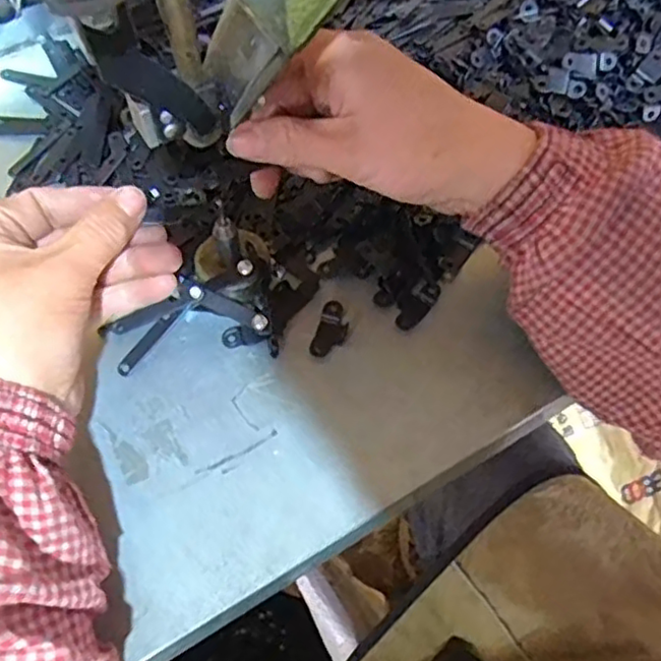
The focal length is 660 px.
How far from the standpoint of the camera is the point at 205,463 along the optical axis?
316 mm

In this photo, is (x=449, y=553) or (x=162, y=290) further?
(x=449, y=553)

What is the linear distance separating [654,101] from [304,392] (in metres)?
0.275

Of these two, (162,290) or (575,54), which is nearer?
(162,290)

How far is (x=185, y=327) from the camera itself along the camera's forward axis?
0.351 metres

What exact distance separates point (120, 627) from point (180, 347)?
0.444 ft

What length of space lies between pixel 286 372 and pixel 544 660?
294mm

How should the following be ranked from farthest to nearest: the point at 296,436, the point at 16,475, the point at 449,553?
the point at 449,553 → the point at 296,436 → the point at 16,475

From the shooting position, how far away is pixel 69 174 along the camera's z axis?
1.289 feet

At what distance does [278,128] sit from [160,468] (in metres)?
0.168

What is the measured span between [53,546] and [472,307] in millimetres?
236

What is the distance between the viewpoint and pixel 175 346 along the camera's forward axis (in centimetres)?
34.6

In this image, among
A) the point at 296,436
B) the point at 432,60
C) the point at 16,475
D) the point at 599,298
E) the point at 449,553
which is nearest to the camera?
the point at 16,475

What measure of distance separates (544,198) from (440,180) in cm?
4.4

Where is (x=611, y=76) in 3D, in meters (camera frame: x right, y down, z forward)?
(0.174, -0.157, 0.407)

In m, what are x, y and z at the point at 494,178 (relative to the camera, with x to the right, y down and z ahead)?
(0.070, -0.064, 0.279)

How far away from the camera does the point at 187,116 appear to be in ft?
0.828

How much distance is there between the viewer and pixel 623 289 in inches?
11.30

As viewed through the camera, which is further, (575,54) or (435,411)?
(575,54)

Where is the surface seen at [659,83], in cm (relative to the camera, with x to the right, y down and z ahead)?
(20.1, -15.1, 40.3)

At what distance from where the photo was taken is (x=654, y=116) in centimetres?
39.6

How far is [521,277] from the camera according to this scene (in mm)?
296

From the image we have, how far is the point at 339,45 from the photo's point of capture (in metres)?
0.275
